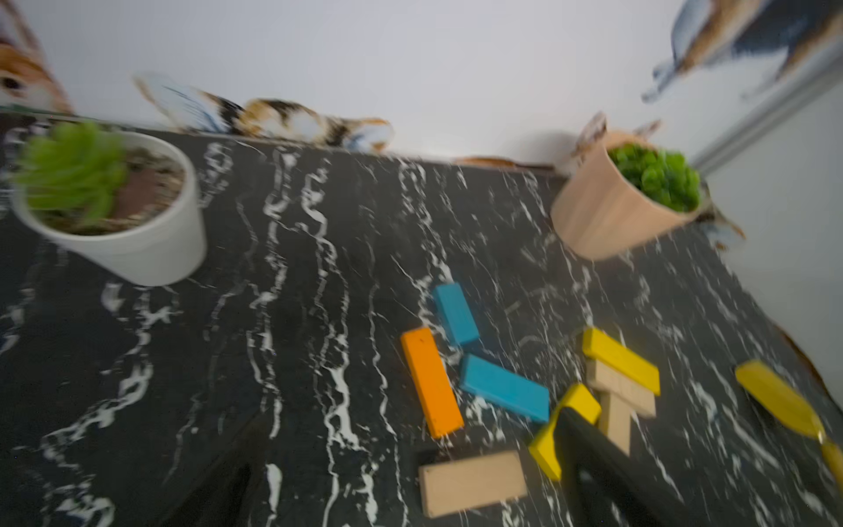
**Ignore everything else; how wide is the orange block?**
1.2 in

